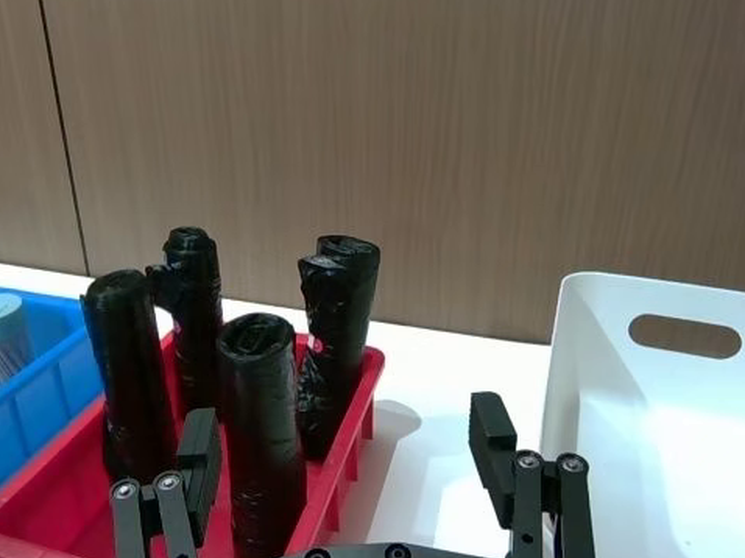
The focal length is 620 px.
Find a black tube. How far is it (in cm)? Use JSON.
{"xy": [137, 444], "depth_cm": 39.4}
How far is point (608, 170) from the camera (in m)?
0.538
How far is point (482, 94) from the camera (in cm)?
54.8
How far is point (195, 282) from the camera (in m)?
0.451
